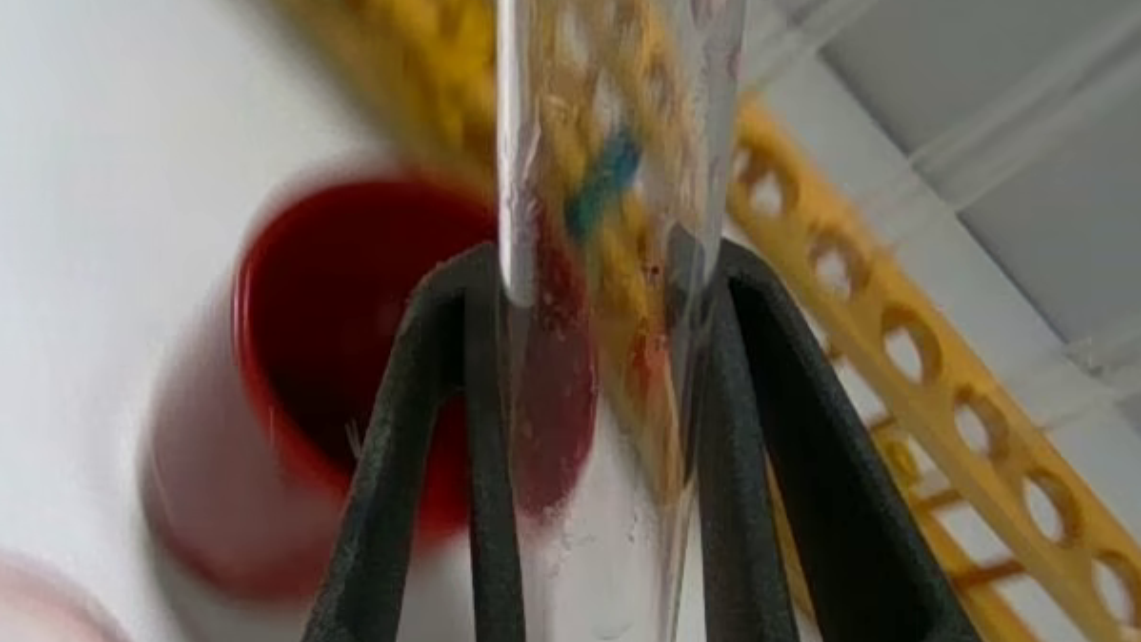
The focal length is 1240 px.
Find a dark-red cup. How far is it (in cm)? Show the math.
Position in the image: (341, 227)
Edges: (194, 574), (390, 180)
Span in pixels = √((390 - 194)² + (574 - 180)²) = 440 px
Actual span ≈ 10.2 cm
Depth = focal length × actual span / span in pixels = 1240 × 10.2 / 440 = 28.7 cm
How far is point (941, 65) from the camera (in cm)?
50.4
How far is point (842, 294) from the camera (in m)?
0.328
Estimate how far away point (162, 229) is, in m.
0.336
